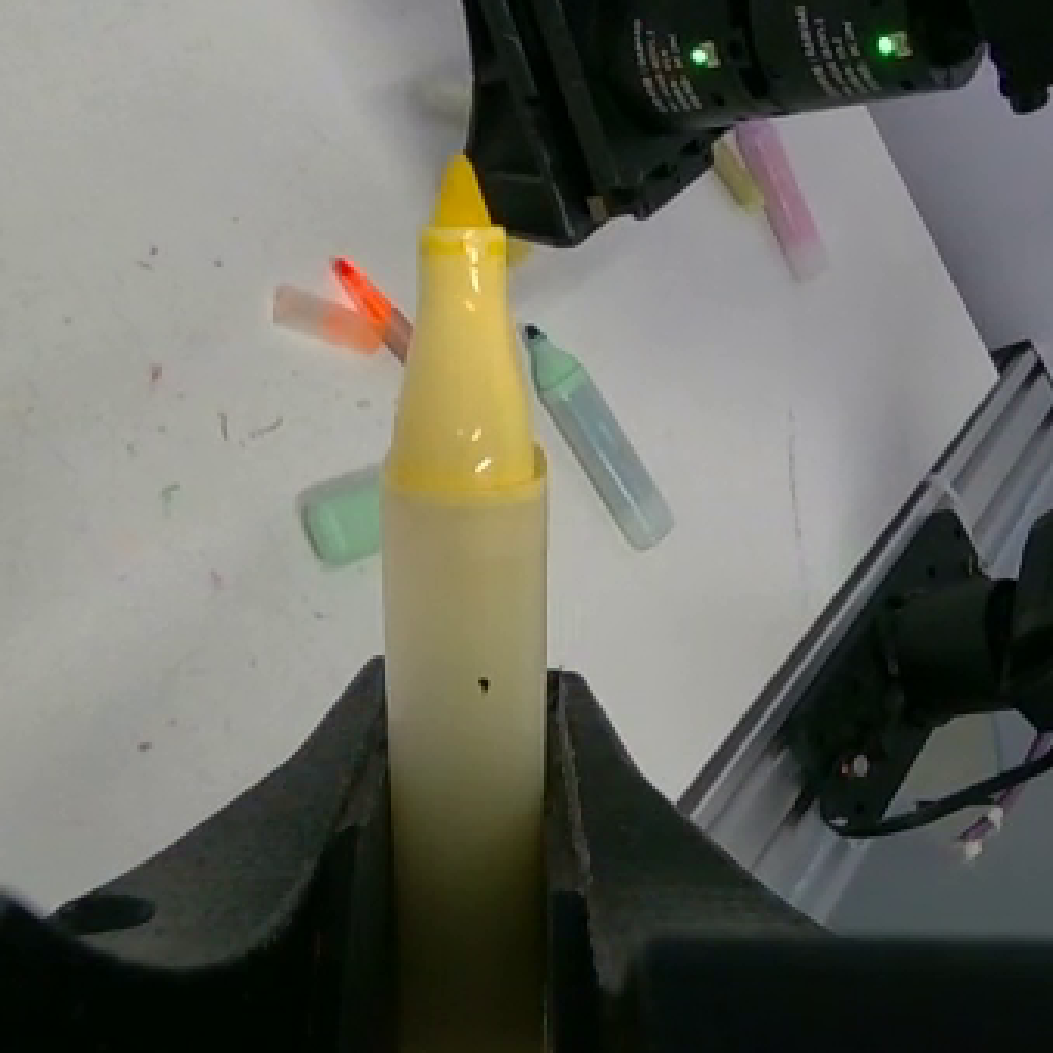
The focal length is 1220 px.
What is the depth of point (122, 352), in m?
0.380
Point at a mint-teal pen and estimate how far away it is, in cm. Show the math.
Location: (563, 386)
Endpoints: (528, 326), (657, 538)
Size in pixels = √((657 - 528)² + (538 - 326)²) = 248 px
True size ≈ 10.3 cm
Distance from the camera = focal length × true size / size in pixels = 1220 × 10.3 / 248 = 50.7 cm
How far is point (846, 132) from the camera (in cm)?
70.1
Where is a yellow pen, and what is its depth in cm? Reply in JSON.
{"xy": [461, 476], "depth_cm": 9.9}
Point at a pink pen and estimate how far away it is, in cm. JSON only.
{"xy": [784, 215], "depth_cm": 62.8}
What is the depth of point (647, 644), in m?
0.507
